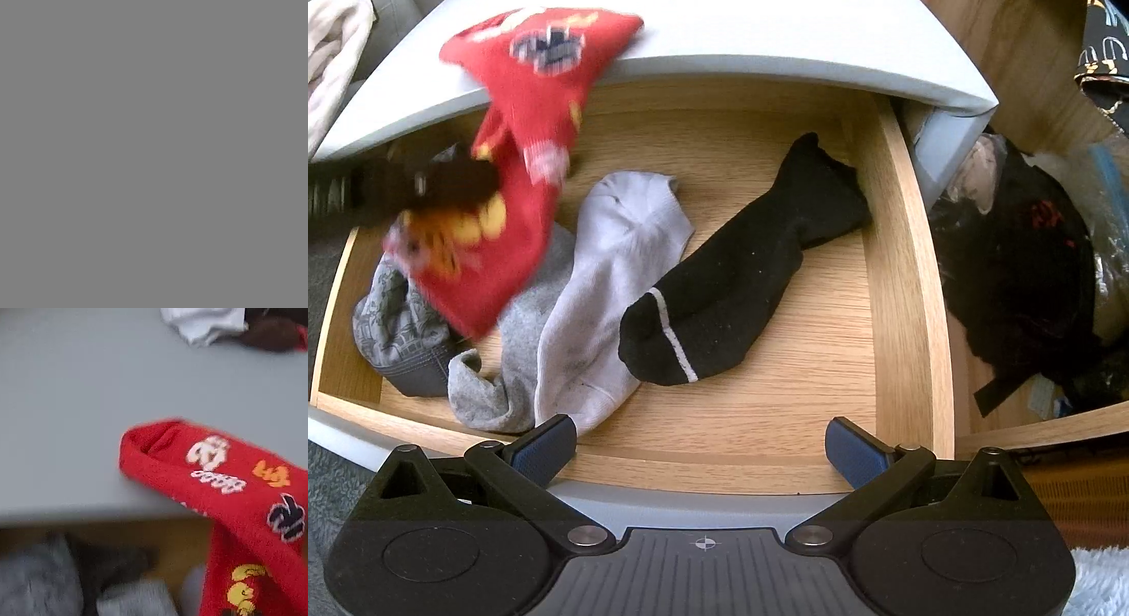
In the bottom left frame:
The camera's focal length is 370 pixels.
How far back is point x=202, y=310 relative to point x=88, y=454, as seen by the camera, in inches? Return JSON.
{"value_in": 4.5}
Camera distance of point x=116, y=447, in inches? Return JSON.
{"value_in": 8.6}
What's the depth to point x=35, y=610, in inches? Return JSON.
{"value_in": 7.3}
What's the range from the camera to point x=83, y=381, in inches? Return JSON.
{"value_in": 10.8}
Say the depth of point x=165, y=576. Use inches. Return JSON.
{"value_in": 11.2}
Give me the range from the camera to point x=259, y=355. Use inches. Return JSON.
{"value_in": 12.9}
